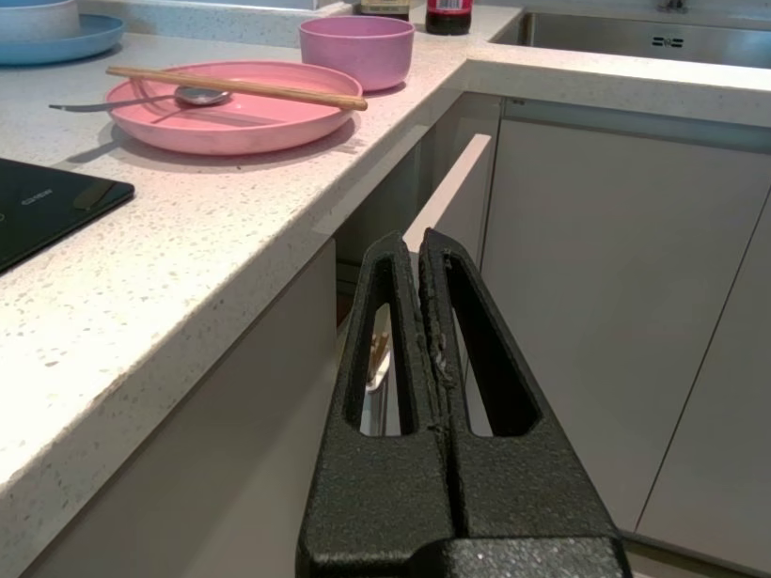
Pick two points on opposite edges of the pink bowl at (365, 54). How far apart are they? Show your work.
True size ≈ 10.3 cm
Edges: (302, 54), (411, 54)
Apparent size = 411 - 302 = 109 px
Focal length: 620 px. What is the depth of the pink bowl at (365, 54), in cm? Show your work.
Distance = focal length · true size / apparent size = 620 · 10.3 / 109 = 58.6 cm
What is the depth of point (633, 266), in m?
0.799
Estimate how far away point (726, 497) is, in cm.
94.2
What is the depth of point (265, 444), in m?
0.465
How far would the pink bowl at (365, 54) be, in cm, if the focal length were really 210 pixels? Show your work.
Distance = focal length · true size / apparent size = 210 · 10.3 / 109 = 19.8 cm
